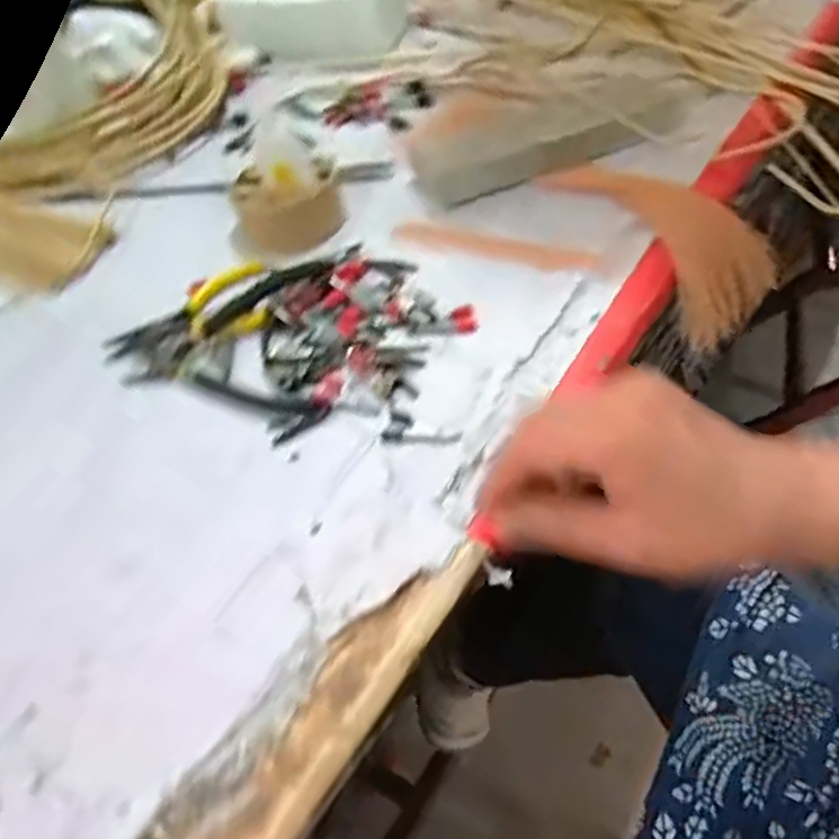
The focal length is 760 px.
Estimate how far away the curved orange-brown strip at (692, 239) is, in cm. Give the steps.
Edges: (577, 167), (731, 336)
True size ≈ 17.3 cm
Apparent size = √((731 − 577)² + (336 − 167)²) = 229 px
Depth = focal length × true size / apparent size = 760 × 17.3 / 229 = 57.4 cm
